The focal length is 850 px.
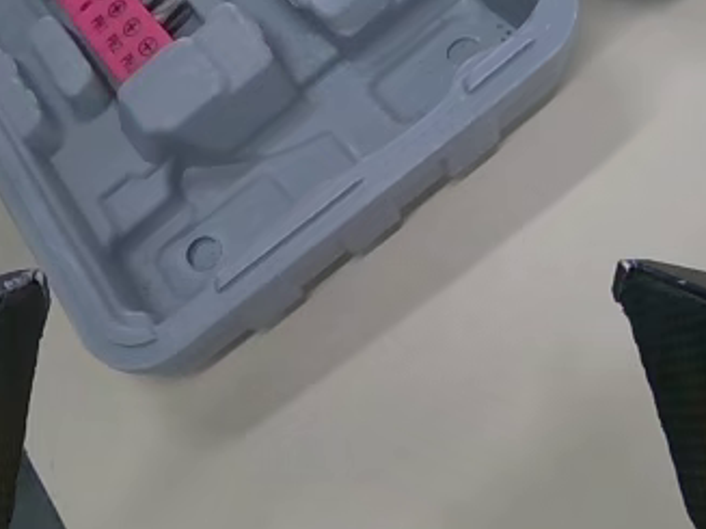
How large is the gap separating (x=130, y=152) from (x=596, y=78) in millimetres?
102

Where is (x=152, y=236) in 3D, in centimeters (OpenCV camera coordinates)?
(-4.5, -0.6, 18.6)

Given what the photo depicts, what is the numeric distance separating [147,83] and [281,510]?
95 mm

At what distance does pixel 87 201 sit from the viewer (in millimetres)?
191

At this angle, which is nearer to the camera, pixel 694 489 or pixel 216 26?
pixel 694 489

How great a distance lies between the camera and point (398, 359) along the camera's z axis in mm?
173

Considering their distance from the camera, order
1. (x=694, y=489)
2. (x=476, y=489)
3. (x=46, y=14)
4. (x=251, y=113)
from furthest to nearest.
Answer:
(x=46, y=14) > (x=251, y=113) > (x=476, y=489) > (x=694, y=489)

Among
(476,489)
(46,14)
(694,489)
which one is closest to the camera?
(694,489)

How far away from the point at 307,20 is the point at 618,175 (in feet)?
0.241

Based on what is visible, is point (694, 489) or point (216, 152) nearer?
point (694, 489)

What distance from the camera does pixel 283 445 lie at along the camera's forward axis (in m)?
0.173

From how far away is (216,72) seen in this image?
0.597 ft

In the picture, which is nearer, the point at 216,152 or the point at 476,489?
the point at 476,489

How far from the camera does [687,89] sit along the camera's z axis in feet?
0.571

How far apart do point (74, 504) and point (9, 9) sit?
0.129 meters

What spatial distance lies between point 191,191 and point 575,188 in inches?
3.17

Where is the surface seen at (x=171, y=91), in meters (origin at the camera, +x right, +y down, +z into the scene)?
(-0.040, -0.038, 0.183)

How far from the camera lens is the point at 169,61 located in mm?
186

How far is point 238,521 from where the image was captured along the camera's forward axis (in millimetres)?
170

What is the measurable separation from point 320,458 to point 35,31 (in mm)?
125

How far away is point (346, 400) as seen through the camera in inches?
6.81

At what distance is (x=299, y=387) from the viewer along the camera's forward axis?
176 millimetres

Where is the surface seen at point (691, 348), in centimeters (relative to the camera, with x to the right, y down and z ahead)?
(3.4, 0.8, 9.1)
